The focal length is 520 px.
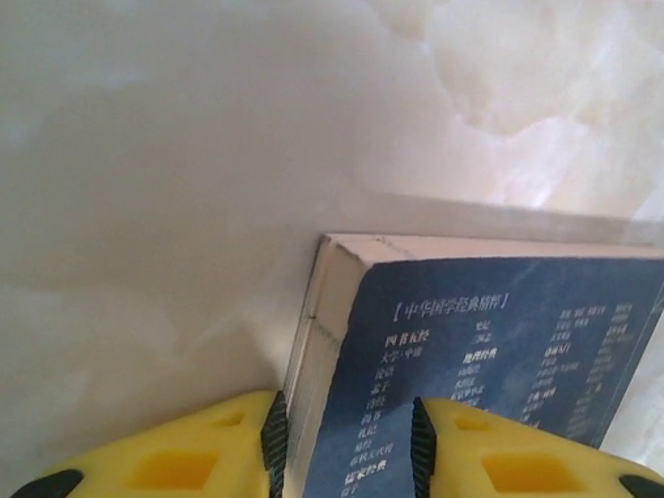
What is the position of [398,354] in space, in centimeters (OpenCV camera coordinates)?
(1.2, 1.9, 9.5)

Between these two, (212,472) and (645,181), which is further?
(645,181)

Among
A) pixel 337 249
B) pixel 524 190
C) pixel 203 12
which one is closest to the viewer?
pixel 203 12

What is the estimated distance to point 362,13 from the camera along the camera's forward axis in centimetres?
7.6

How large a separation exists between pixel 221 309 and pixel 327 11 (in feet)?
0.16

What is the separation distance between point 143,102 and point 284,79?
20 mm

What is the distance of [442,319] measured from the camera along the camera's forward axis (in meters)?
0.10

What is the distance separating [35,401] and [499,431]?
66mm

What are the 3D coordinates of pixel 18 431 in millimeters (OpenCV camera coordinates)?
(-43, 25, 73)

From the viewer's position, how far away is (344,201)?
8.7 cm

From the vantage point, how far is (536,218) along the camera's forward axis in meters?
0.12

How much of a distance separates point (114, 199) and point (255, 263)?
0.02 metres

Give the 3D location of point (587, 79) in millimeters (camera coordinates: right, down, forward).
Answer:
(56, -37, 110)

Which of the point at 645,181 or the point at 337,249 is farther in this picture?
the point at 645,181

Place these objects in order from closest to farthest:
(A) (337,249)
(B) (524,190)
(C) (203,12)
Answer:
(C) (203,12)
(A) (337,249)
(B) (524,190)

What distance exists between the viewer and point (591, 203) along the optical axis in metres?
0.13

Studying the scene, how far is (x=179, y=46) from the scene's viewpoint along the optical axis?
6.4cm

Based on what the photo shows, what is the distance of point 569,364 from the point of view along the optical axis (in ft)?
0.45

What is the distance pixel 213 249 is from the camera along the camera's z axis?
7.8cm

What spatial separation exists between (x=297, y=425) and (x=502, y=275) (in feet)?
0.16

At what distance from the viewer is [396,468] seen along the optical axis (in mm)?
114

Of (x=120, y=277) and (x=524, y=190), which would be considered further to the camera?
(x=524, y=190)
